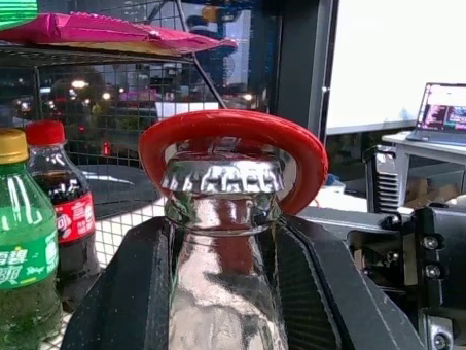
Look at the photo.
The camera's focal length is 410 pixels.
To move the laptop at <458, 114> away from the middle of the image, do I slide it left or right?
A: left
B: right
B
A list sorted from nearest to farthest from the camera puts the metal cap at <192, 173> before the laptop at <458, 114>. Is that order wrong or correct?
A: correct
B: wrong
A
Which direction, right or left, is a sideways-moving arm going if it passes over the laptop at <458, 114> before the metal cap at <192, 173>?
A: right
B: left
B
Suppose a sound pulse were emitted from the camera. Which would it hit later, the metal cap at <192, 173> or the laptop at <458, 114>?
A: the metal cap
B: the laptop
B
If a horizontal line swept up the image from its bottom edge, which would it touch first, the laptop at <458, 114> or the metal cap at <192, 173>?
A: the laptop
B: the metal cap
B
